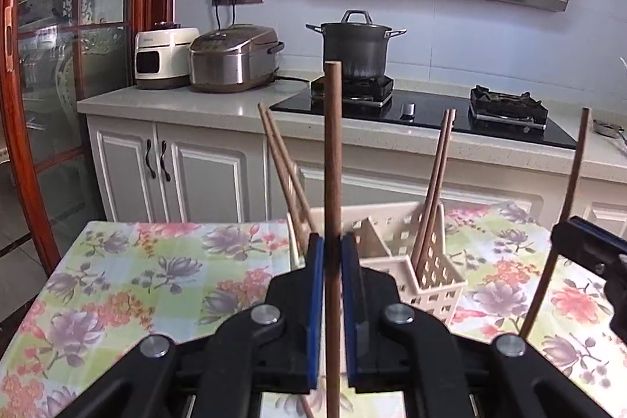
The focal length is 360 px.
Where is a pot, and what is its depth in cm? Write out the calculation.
Position in the image: (358, 45)
Opposite edges: (314, 25), (386, 59)
Apparent span = sqrt((386 - 314)^2 + (59 - 25)^2) = 80 px
True span: about 23.3 cm
Depth = focal length * true span / apparent span = 360 * 23.3 / 80 = 104.8 cm
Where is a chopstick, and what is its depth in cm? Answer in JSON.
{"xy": [429, 211], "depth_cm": 33.4}
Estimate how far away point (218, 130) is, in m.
0.919
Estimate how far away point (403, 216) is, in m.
0.340
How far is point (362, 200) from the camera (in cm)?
86.3
